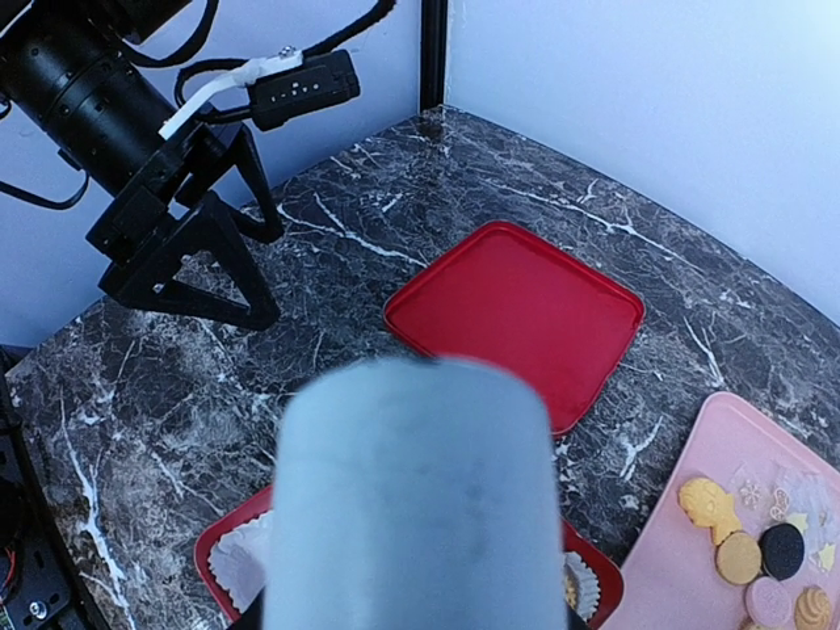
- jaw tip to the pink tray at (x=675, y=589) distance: 271 millimetres
